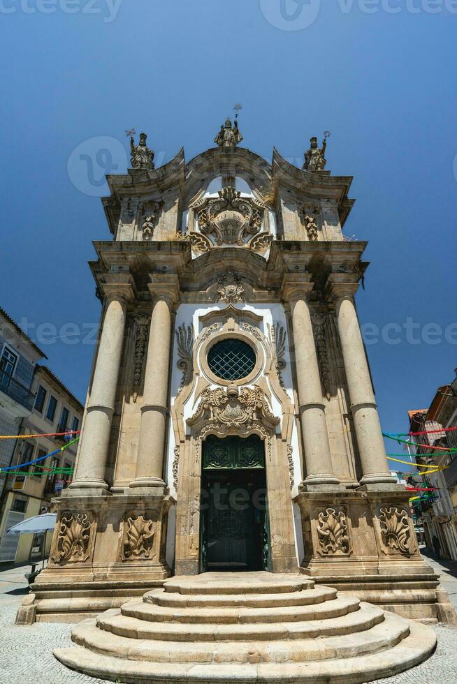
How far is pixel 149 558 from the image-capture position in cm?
806

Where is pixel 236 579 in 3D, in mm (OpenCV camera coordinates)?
(159, 4704, 7641)

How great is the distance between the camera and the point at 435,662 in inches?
200

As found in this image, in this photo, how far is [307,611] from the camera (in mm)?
5719

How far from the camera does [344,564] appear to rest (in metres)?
8.05

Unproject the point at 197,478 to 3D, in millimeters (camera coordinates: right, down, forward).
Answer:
(-781, 3430, 9703)

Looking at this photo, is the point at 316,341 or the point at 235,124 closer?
the point at 316,341

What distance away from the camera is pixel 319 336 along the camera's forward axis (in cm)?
1168

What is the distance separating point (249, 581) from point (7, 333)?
2003 centimetres

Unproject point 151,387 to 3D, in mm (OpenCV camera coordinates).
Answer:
(-1998, 1166, 10000)

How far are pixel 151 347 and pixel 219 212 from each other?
6006mm

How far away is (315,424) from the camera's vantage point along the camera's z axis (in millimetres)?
9625

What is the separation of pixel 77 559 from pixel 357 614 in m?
5.47

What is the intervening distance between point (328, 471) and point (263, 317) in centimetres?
487

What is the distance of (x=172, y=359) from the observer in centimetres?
1119

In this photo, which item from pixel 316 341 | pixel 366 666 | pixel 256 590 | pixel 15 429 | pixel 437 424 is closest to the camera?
pixel 366 666

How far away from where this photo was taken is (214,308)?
39.1 feet

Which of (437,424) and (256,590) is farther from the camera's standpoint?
(437,424)

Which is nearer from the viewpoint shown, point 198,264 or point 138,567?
point 138,567

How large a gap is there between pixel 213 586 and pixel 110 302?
7.67 metres

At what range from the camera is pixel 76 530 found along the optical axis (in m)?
8.10

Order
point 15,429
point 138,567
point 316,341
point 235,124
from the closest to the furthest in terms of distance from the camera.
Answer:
point 138,567 → point 316,341 → point 235,124 → point 15,429

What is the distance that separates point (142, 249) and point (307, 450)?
736 cm
